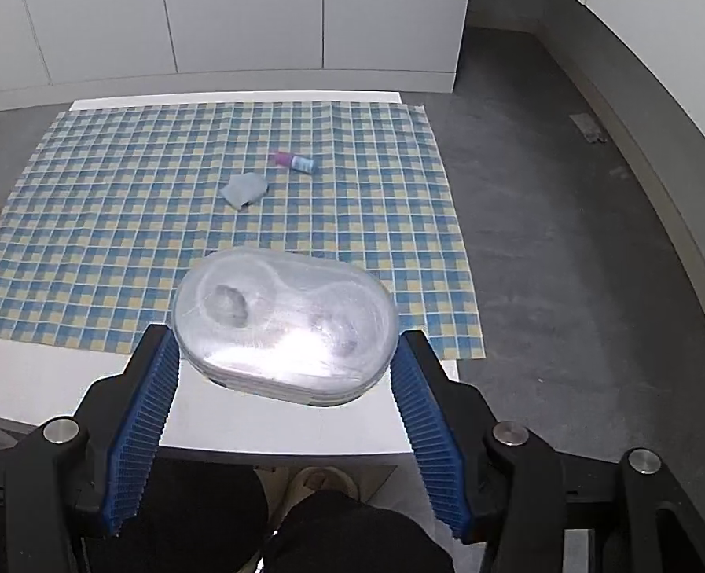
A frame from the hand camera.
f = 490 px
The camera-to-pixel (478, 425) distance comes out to 9 centimeters.
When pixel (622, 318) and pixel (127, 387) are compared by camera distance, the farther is pixel (622, 318).
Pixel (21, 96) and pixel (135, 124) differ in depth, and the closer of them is pixel (135, 124).
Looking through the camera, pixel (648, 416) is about 92 centimeters away.
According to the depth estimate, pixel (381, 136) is 66 centimeters from the camera.
